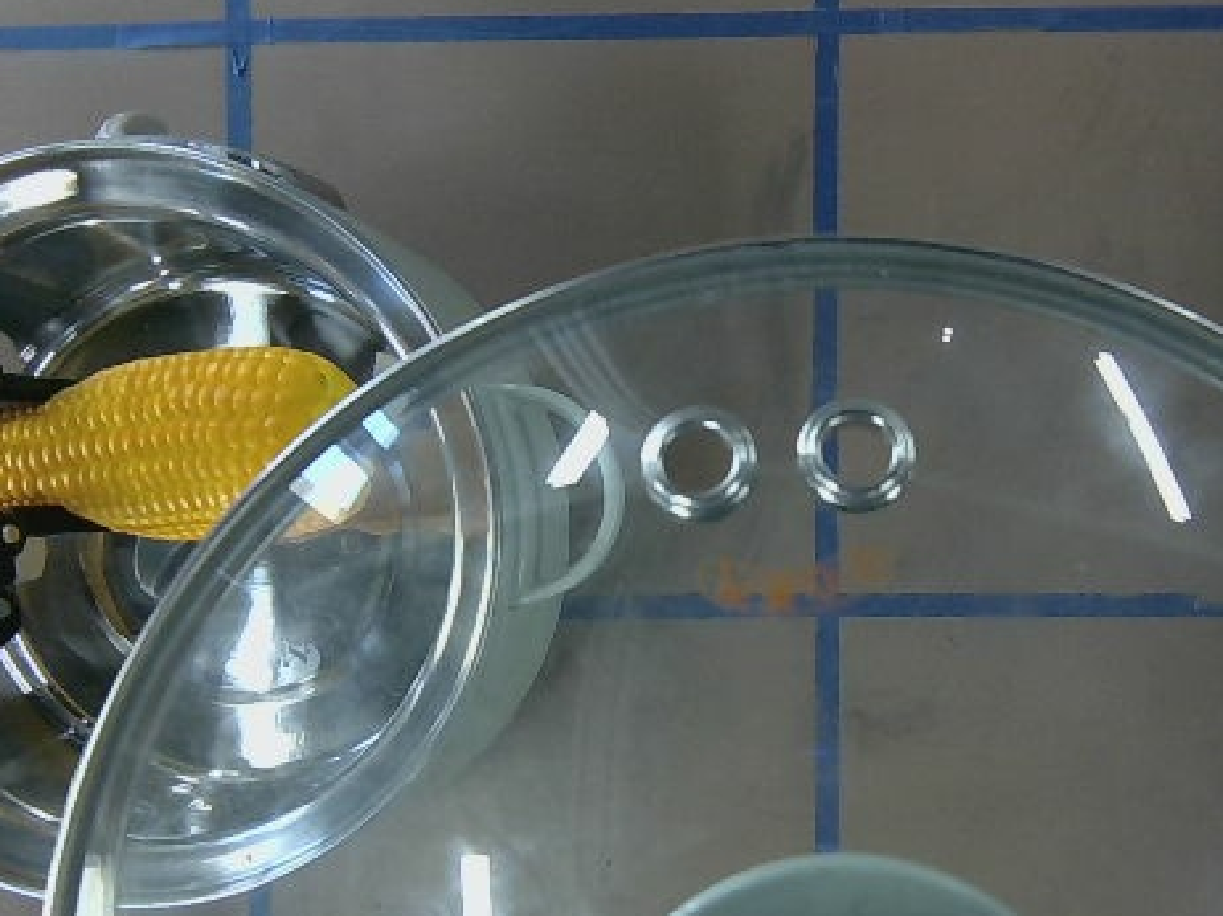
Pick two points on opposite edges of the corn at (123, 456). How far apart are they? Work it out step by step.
Real size ~ 4.6 cm
Edge pixels: (118, 366), (128, 530)
Size in pixels = sqrt((128 - 118)**2 + (530 - 366)**2) = 164 px
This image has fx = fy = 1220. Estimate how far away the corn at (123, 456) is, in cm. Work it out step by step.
Distance = focal length * real size / size in pixels = 1220 * 4.6 / 164 = 34.2 cm
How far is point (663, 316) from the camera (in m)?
0.192
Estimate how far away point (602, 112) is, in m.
0.500
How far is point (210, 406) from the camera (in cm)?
33.4
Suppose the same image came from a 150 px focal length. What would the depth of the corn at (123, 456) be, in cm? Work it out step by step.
Distance = focal length * real size / size in pixels = 150 * 4.6 / 164 = 4.2 cm
